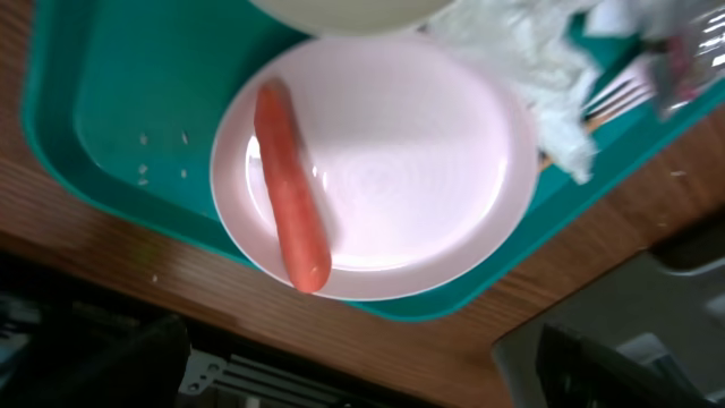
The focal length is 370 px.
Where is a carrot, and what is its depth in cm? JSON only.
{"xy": [300, 230], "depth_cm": 21.6}
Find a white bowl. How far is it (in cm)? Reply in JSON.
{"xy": [419, 141], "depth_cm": 21.6}
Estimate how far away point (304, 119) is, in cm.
20.2
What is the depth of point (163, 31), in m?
0.17
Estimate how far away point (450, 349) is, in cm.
36.4
